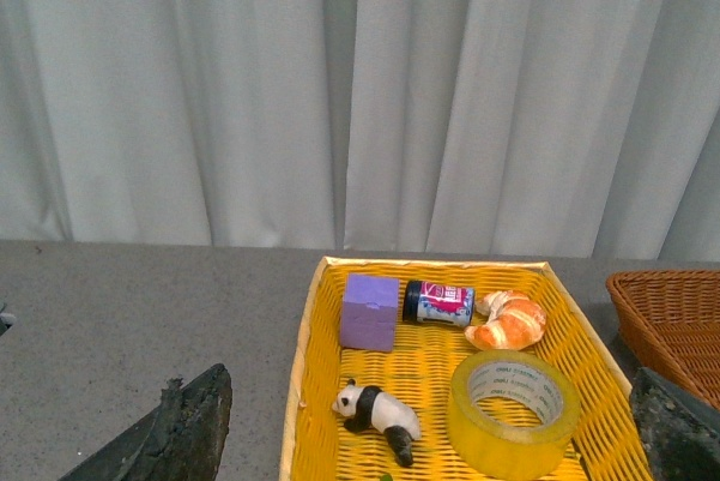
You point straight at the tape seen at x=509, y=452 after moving four inches to the right and nine inches down.
